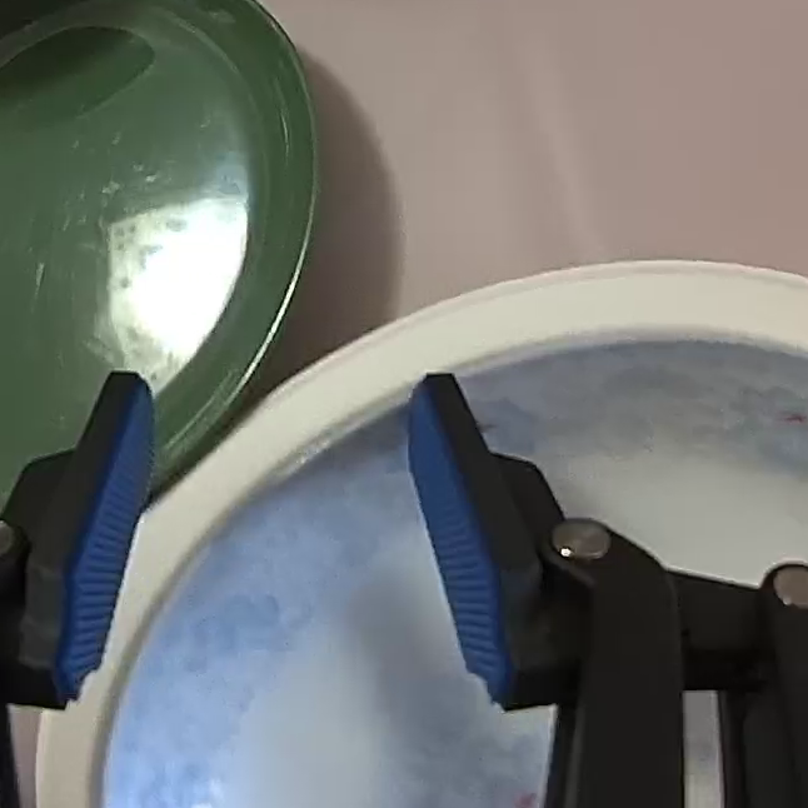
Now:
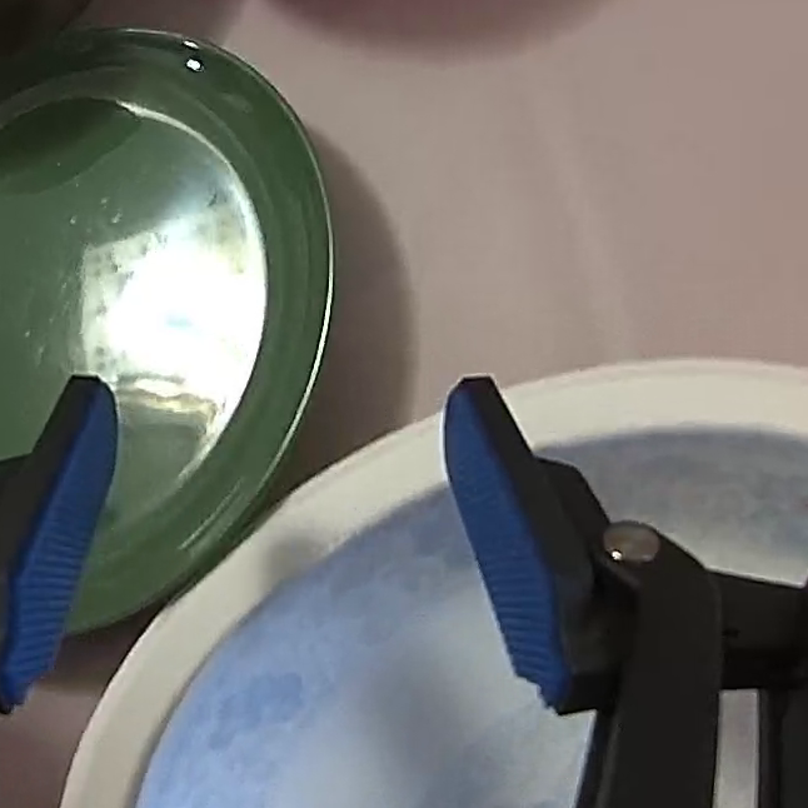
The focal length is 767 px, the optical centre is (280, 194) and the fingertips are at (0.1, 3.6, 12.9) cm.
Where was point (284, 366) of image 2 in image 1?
[267, 274]
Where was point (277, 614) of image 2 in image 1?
[248, 531]
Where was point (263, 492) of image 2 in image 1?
[241, 394]
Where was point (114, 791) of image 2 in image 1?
[88, 720]
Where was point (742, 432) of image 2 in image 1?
[719, 340]
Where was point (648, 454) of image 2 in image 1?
[621, 364]
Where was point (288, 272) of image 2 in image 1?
[273, 185]
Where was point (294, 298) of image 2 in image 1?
[278, 210]
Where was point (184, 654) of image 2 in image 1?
[154, 572]
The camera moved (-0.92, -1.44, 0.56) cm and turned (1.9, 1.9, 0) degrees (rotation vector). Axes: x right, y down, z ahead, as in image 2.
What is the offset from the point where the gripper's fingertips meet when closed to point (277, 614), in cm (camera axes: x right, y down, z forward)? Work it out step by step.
Match in image 1: (248, 531)
Lens distortion: too large to triangulate
Depth by eye ≈ 13.3 cm
Right of the camera ≈ -0.1 cm
Down from the camera ≈ 8.2 cm
From the fingertips = (right, down, depth) - fingertips = (-0.1, 8.2, 13.3) - (0.1, 3.6, 12.9) = (-0.2, 4.6, 0.4) cm
Is that point where the fingertips would close? no
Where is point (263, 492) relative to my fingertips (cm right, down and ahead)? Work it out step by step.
Match in image 1: (241, 394)
Lens distortion: too large to triangulate
Depth by eye ≈ 14.9 cm
Right of the camera ≈ -0.4 cm
Down from the camera ≈ 6.1 cm
From the fingertips = (right, down, depth) - fingertips = (-0.4, 6.1, 14.9) - (0.1, 3.6, 12.9) = (-0.5, 2.5, 2.0) cm
Is that point where the fingertips would close? no
